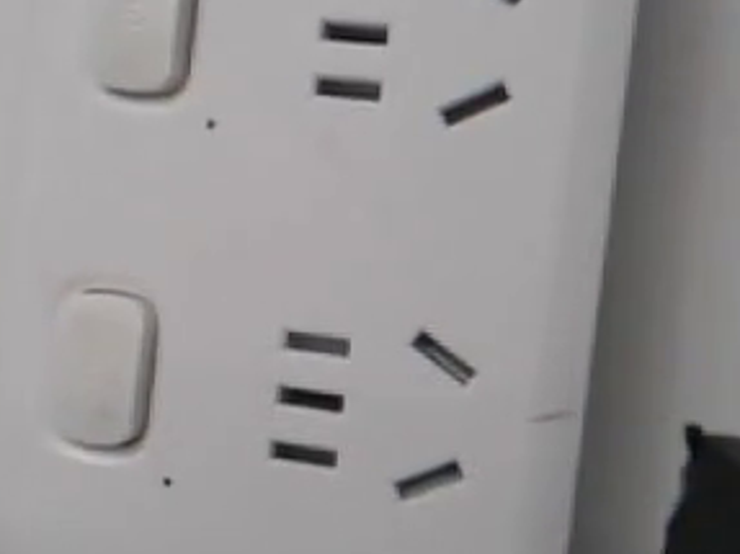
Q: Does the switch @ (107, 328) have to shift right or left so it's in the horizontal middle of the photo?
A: Right.
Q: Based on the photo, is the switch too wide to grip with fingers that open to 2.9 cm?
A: No.
